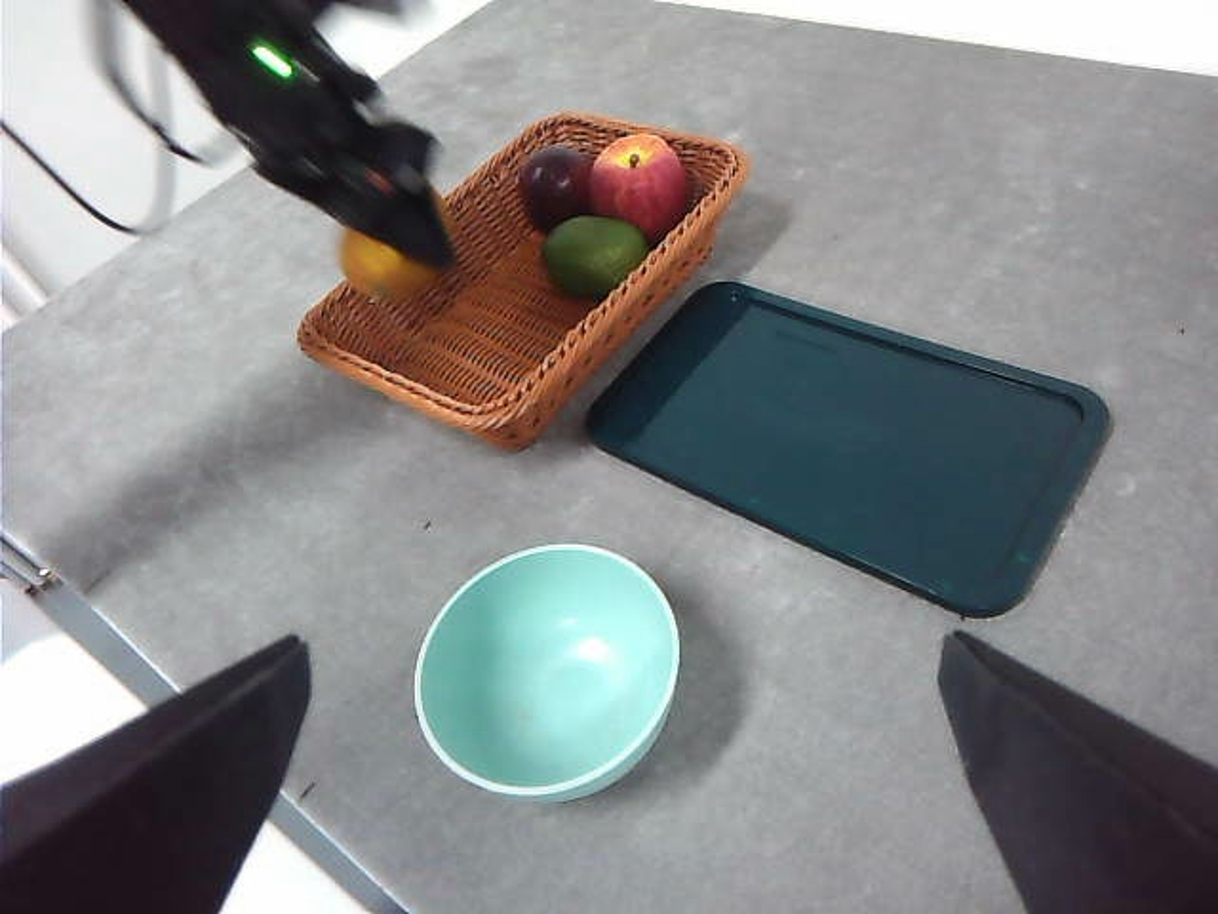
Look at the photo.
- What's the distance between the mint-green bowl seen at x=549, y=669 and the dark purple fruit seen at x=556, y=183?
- 34.6 centimeters
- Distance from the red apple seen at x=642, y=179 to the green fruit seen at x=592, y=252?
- 6.3 centimeters
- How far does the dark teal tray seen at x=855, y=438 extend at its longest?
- 26.9 centimeters
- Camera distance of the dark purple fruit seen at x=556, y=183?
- 60.6 centimeters
